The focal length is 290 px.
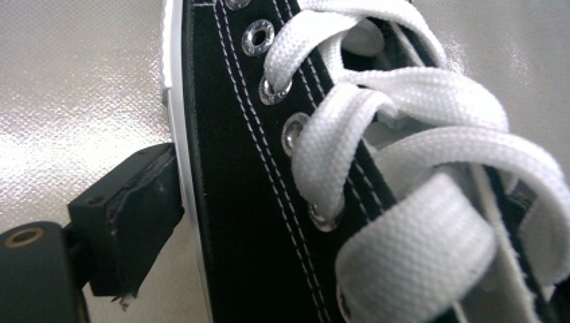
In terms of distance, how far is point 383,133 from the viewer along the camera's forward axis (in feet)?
0.216

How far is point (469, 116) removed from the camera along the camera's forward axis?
60mm

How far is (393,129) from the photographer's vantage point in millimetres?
66

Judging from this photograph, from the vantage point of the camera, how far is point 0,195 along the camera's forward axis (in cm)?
19.4

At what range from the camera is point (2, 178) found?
0.196 m

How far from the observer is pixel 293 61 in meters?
0.069

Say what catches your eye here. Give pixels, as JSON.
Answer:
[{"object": "white laces", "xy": [428, 148]}]
